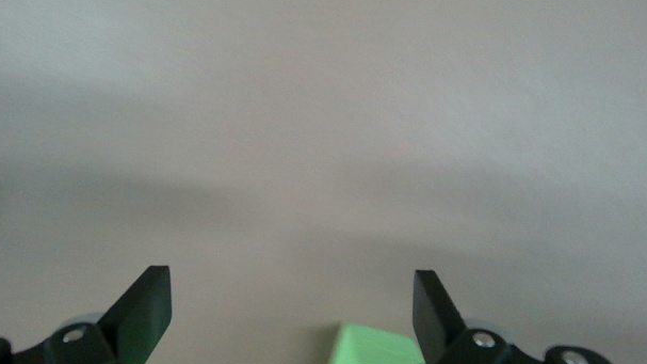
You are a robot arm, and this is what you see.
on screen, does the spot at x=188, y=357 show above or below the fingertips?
below
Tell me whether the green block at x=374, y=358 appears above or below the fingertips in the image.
below
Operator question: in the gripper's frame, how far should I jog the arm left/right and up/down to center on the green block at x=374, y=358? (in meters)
0.052 to the right / 0.116 down
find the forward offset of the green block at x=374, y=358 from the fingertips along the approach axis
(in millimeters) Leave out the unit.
131
